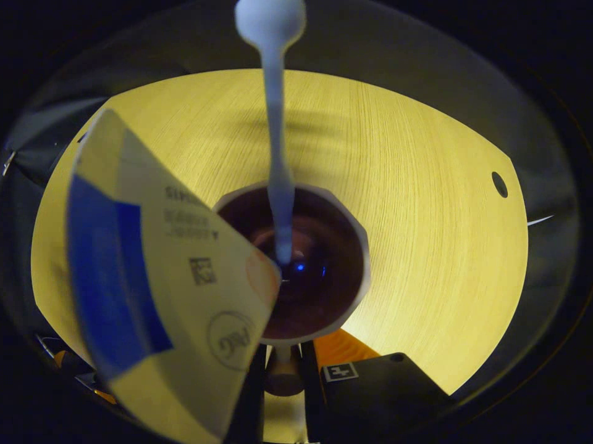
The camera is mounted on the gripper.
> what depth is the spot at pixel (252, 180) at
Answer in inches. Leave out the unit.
7.5
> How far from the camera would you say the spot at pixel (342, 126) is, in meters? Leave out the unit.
0.210
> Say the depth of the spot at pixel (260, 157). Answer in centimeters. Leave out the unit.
19.7
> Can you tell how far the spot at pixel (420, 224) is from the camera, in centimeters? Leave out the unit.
18.4
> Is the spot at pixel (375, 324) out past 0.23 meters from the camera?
nope
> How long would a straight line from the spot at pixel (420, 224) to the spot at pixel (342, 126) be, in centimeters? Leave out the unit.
15.4
